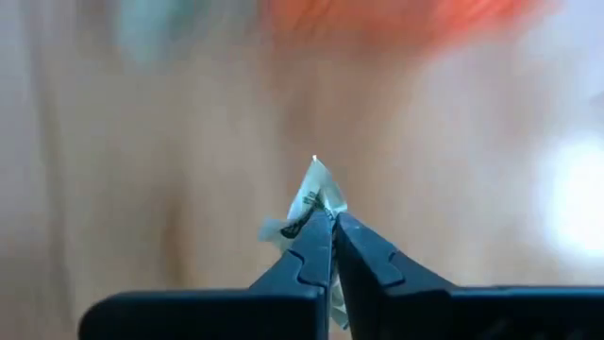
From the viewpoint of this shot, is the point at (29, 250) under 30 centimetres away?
Yes

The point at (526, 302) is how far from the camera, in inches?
Around 1.4 inches

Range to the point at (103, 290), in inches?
Around 5.0 inches

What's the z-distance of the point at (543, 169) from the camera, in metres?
Around 0.179 metres

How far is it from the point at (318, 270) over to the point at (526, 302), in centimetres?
Around 3.8 centimetres

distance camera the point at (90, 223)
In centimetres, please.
Around 12.7 centimetres

